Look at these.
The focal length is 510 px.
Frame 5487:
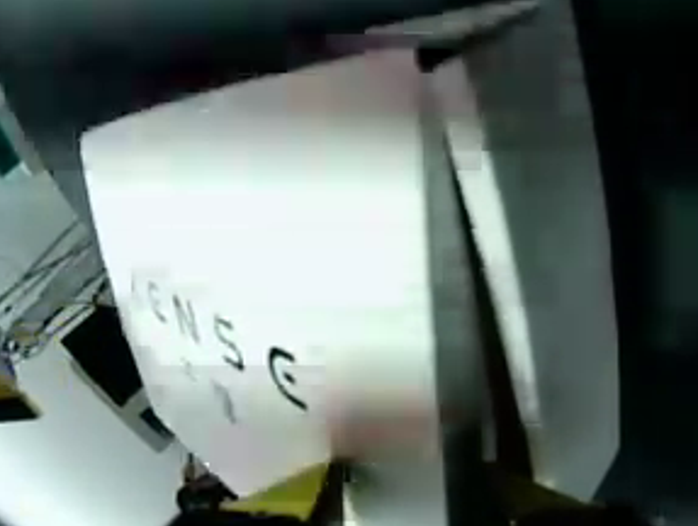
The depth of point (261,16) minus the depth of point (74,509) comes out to -2.68 meters.
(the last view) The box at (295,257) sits 0.10 meters from the camera.
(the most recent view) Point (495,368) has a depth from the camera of 0.09 meters.
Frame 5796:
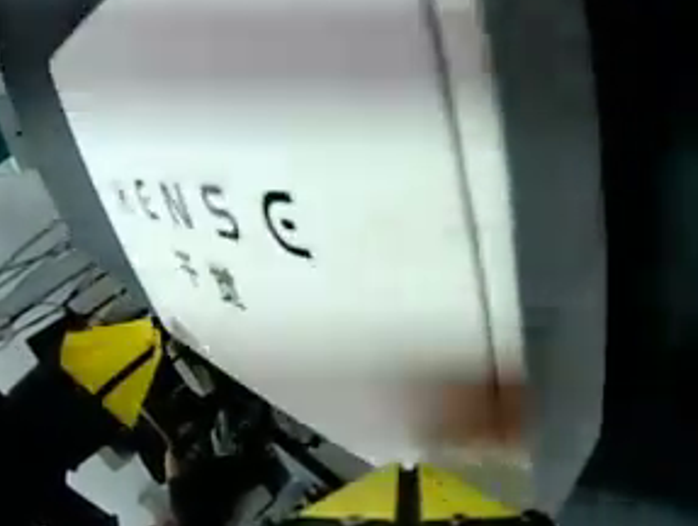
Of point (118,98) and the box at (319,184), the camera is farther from point (118,98).
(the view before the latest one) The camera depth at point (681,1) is 0.06 meters.
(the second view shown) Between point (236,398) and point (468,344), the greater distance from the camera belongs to point (236,398).
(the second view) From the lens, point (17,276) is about 1.80 meters away.
